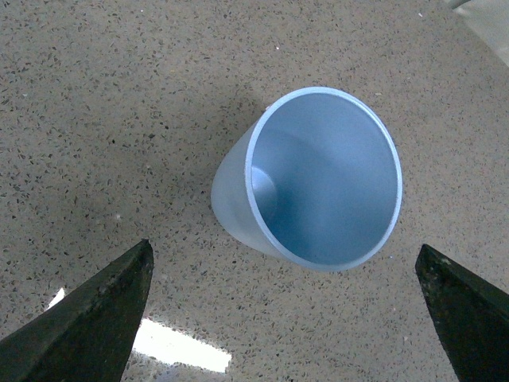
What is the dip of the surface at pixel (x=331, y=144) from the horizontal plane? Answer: 90 deg
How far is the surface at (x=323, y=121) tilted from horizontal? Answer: 89 deg
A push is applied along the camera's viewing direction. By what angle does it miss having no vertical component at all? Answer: 66 deg
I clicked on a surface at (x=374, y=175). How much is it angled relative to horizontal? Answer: 85 deg
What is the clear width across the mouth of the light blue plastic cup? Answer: 7.2 cm
